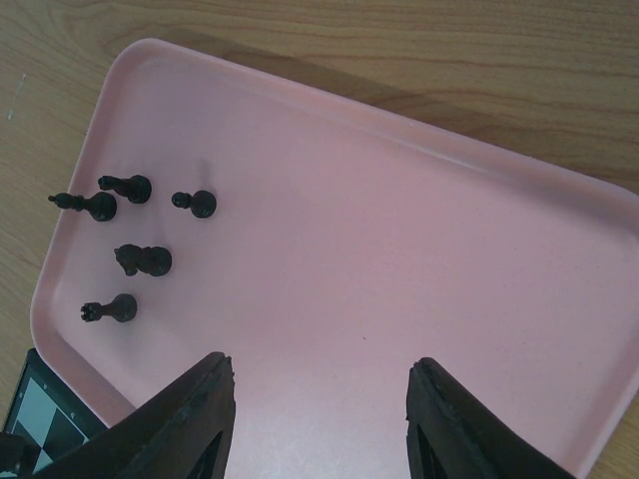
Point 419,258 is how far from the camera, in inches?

about 6.7 inches

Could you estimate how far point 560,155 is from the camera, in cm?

about 15.1 centimetres

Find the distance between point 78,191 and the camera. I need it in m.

about 0.259 metres

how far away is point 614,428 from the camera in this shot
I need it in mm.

about 140 millimetres

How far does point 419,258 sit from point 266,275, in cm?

about 7.9 centimetres

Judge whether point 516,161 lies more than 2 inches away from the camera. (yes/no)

yes

